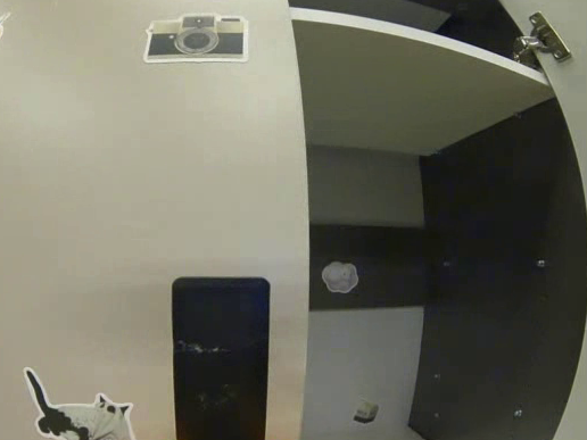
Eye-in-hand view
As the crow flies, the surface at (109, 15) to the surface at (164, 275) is 16 cm.
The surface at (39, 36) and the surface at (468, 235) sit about 45 cm from each other.
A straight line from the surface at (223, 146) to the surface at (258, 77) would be 4 cm long.
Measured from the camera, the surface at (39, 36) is 14 cm away.
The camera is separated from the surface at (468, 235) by 40 cm.
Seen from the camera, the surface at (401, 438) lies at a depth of 43 cm.
